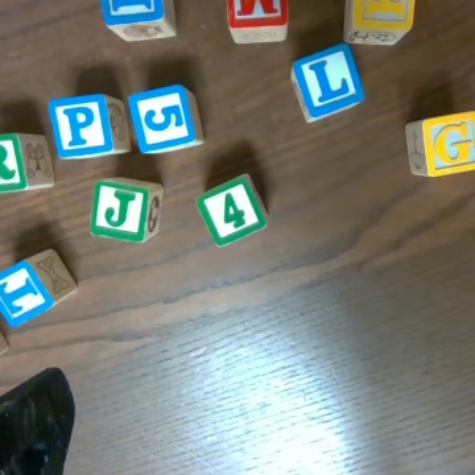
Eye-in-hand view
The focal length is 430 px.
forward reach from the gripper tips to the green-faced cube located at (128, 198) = 14 centimeters.
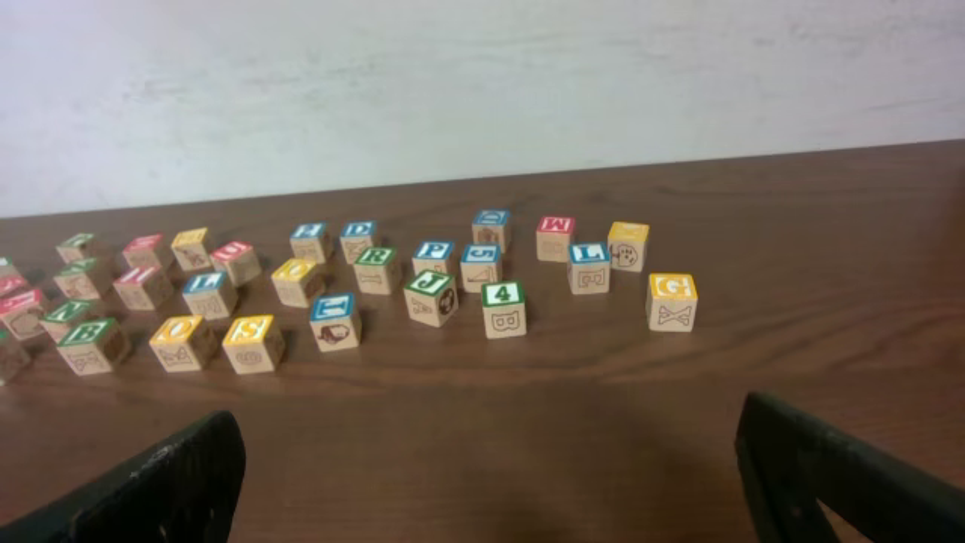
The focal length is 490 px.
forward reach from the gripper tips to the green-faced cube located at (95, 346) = 23 centimeters.
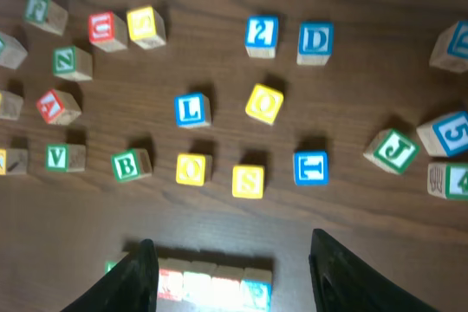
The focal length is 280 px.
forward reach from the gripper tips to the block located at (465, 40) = 19 centimeters.
